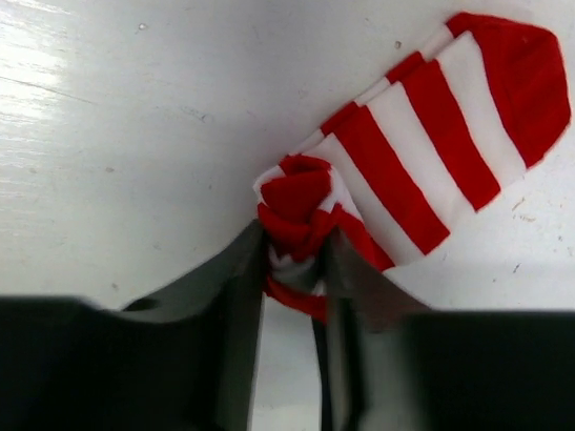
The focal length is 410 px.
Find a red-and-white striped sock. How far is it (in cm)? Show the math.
Pixel: (415, 155)
Edge pixels: (269, 275), (557, 39)
Size in pixels = √((557 - 269)² + (275 - 39)²) = 372 px
Real size ≈ 14.6 cm
Distance = focal length × real size / size in pixels = 410 × 14.6 / 372 = 16.1 cm
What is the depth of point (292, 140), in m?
0.157
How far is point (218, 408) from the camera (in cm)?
7.5
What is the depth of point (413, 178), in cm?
17.2
